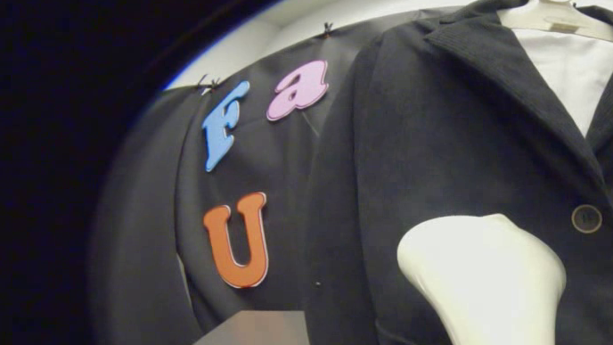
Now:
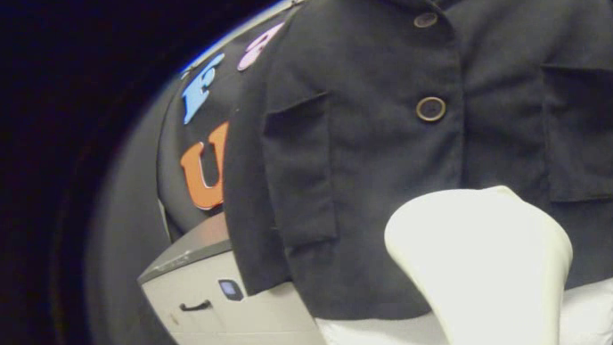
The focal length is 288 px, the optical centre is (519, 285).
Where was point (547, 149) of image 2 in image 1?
out of view
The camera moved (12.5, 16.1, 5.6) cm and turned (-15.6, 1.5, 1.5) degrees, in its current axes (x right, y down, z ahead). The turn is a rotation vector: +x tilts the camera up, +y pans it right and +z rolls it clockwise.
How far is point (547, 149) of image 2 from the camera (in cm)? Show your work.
Same point in image 1: out of view, so can't triangulate
Depth by eye ≈ 21.2 cm
